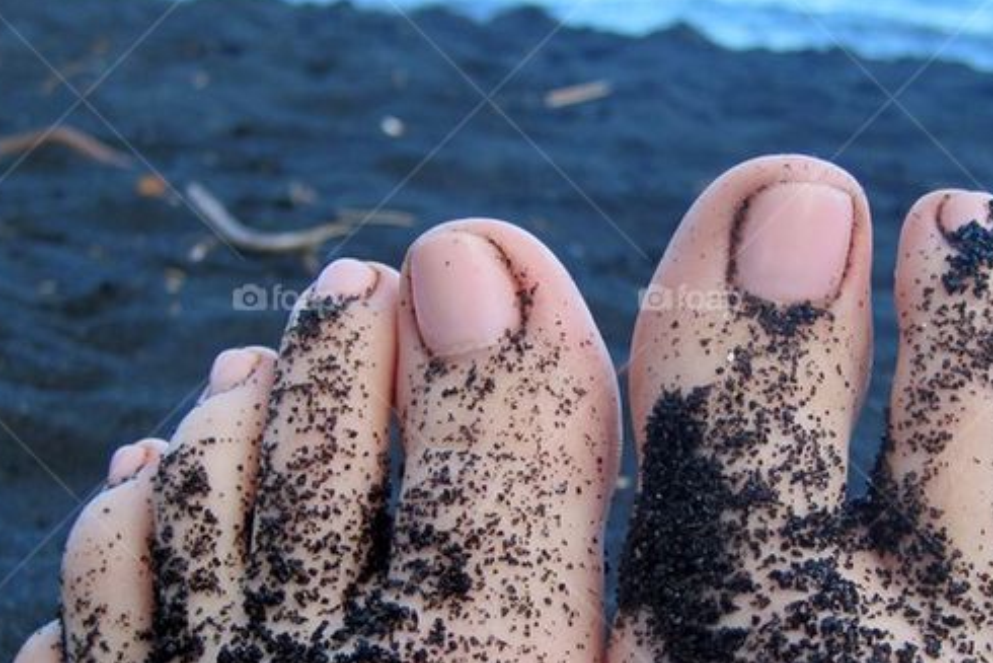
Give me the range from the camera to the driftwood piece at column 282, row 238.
88.0 cm
